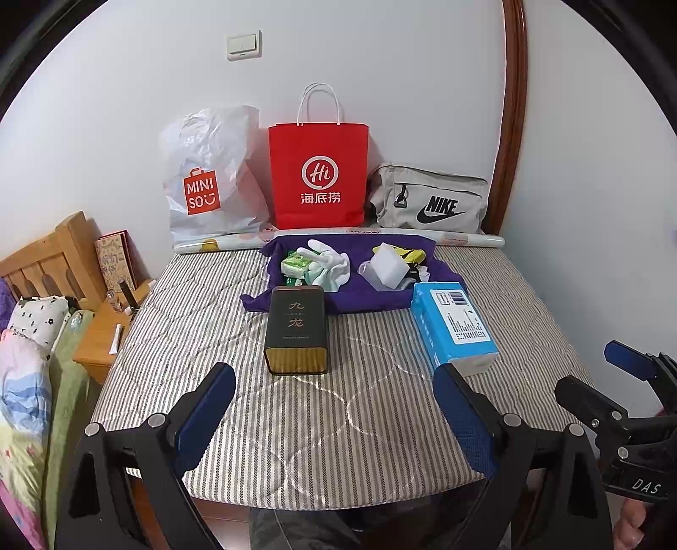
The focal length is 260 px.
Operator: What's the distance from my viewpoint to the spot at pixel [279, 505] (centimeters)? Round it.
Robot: about 21 cm
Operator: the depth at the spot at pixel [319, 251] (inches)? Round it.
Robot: about 20 in
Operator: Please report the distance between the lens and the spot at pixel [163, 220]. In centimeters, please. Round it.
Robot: about 67 cm
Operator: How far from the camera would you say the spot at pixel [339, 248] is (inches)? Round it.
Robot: about 23 in
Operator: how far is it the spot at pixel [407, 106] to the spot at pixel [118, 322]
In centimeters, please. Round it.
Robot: about 107 cm
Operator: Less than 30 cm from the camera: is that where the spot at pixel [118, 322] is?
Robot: no
